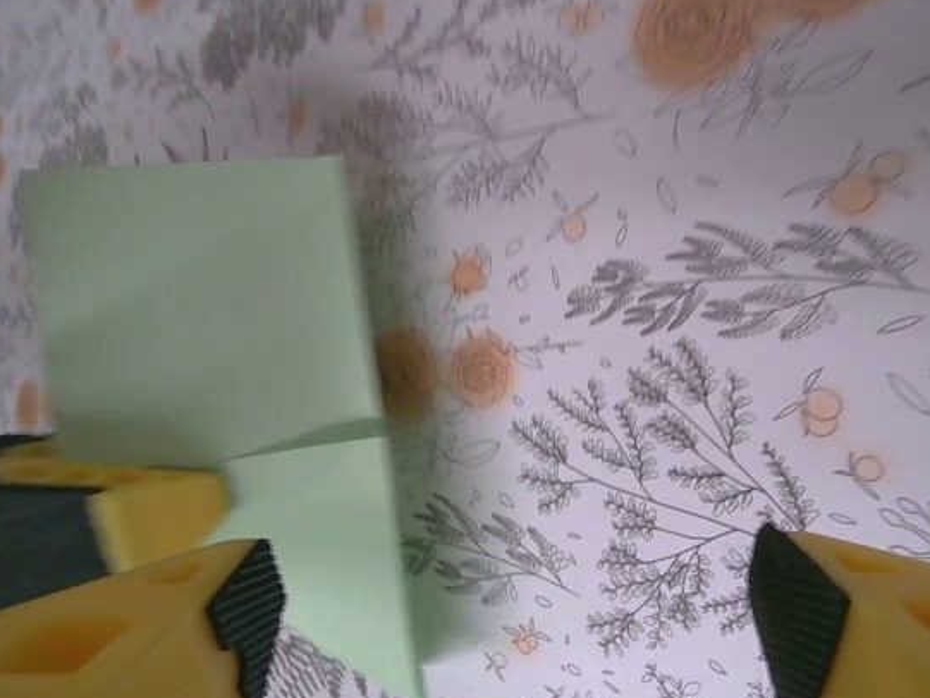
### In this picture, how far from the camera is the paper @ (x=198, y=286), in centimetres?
It's about 21.8 centimetres away.

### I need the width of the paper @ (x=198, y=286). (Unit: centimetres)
About 10.5 centimetres across.

